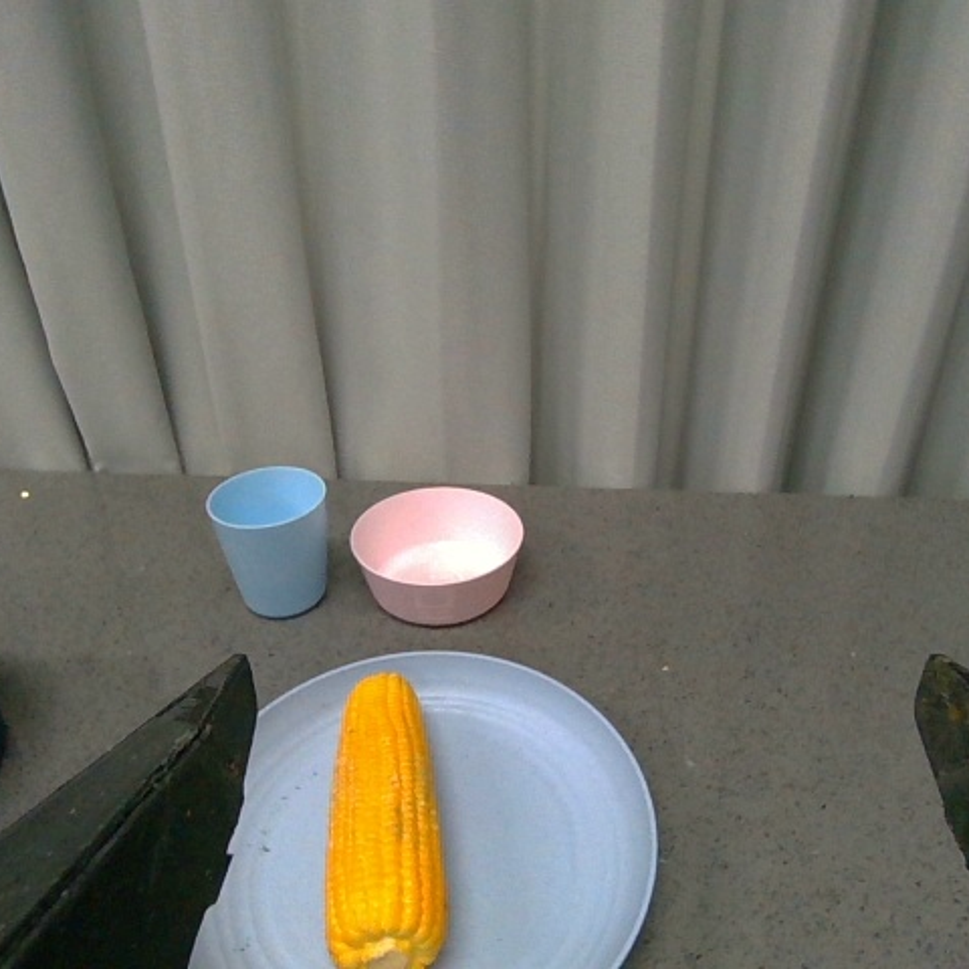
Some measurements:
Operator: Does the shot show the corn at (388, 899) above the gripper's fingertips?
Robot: No.
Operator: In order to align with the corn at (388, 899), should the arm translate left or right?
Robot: Confirmed: left.
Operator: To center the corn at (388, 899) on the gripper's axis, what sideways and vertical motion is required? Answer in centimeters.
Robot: The gripper should go 5.5 cm left and 23.3 cm down.
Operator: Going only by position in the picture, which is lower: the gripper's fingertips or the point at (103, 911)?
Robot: The point at (103, 911) is lower in the picture.
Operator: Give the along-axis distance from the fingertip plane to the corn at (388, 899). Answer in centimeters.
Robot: 12.1 cm or so.
